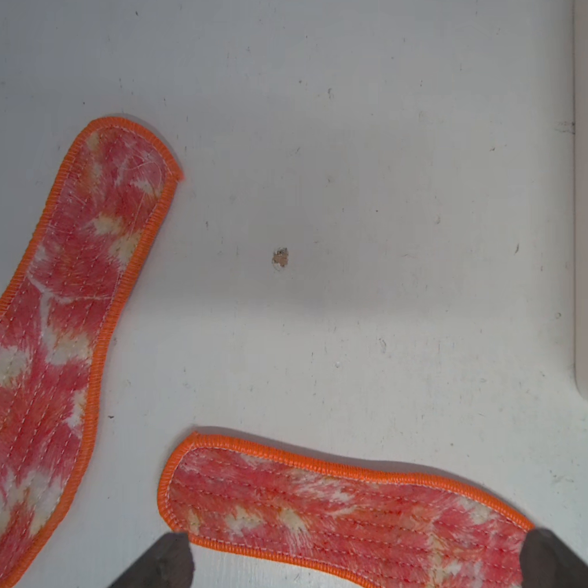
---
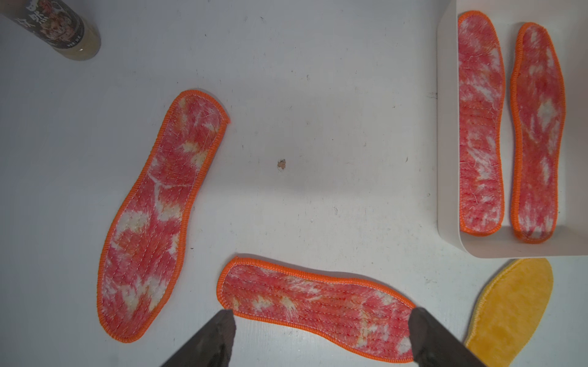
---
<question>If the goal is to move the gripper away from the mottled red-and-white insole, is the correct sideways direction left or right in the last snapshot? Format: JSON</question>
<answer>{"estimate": "right"}</answer>
